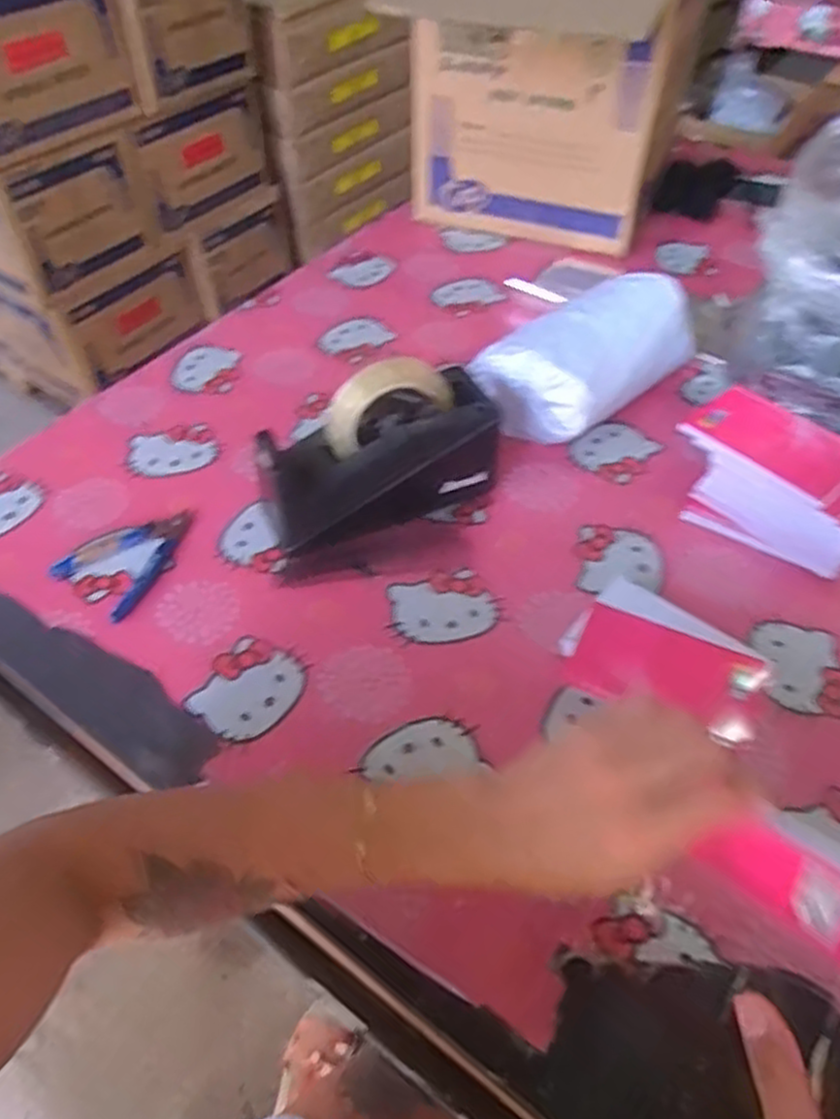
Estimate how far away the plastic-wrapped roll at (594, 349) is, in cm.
71.8
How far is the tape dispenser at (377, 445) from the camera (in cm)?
61.9
